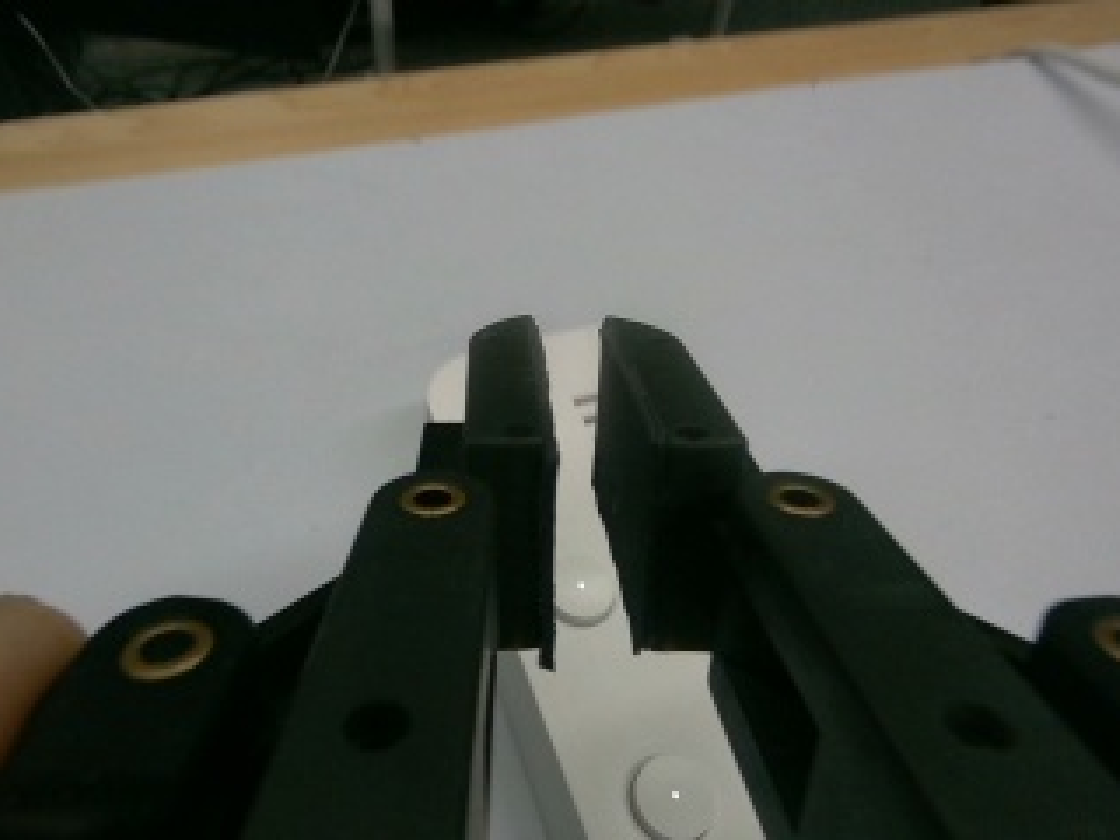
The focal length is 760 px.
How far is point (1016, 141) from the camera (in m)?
0.351
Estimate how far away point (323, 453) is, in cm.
22.1
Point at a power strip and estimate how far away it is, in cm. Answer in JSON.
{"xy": [624, 747], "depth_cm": 13.7}
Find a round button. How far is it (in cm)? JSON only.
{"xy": [670, 792], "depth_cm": 13.0}
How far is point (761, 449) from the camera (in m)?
0.227
